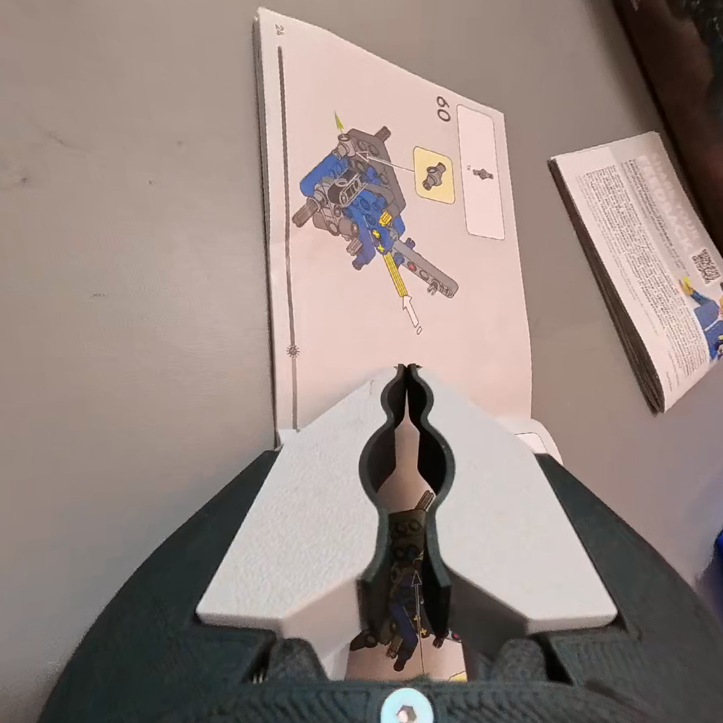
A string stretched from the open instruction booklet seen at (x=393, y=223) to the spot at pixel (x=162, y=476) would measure 11.3 centimeters.
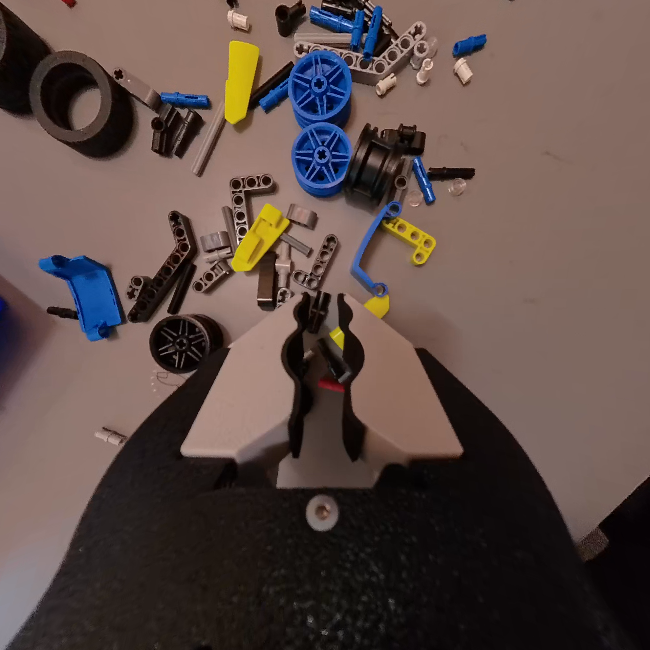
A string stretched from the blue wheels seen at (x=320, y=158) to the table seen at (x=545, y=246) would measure 13.0 centimeters.
